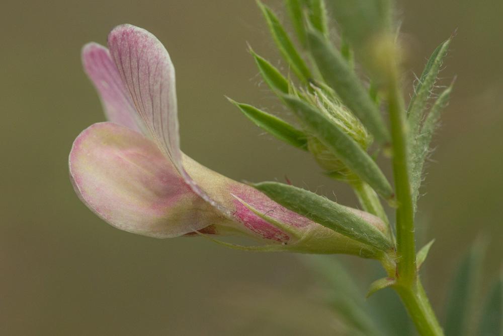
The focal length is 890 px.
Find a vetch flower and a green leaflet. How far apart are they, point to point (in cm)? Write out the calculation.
Vetch flower: at (159, 168), depth ~ 6.2 cm
Green leaflet: at (326, 213), depth ~ 5.6 cm
Offset in the image plane ~ 1.1 cm
Depth offset = 6.2 - 5.6 = 0.6 cm
Total distance = sqrt(offset in the image plane**2 + depth offset**2) = sqrt(1.1**2 + 0.6**2) = 1.3 cm
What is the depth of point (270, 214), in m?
0.060
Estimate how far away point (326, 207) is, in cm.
5.6
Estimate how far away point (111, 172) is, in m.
0.063
